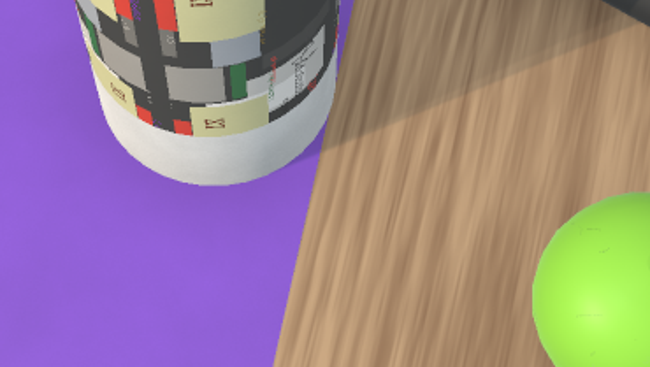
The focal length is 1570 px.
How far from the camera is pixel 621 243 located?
1.614 feet

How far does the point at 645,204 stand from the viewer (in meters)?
0.502

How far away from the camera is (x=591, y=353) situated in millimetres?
492

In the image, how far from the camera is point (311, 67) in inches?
20.56

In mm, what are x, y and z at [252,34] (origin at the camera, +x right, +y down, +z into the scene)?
(-22, -45, 474)

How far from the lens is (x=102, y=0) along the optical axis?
1.537ft

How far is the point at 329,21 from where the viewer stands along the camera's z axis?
514mm

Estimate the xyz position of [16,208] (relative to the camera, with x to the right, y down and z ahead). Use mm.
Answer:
(-111, 9, 562)

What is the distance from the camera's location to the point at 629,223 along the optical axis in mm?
496

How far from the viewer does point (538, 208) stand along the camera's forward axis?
565 mm

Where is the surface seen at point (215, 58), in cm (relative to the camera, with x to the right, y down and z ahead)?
(-3.4, -3.8, 48.1)

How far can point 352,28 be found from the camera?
594 mm
